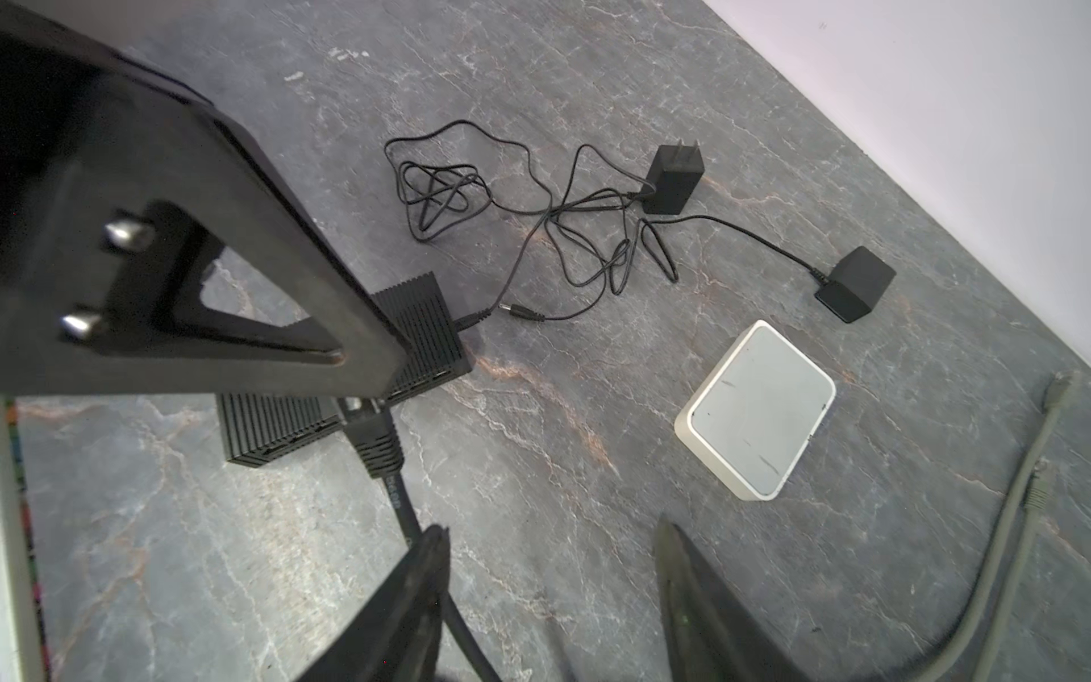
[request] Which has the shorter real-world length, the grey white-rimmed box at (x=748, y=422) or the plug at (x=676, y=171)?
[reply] The plug.
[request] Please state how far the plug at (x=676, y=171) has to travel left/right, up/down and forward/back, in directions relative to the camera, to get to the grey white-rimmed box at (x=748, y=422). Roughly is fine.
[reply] Right 33 mm; down 173 mm; back 45 mm.
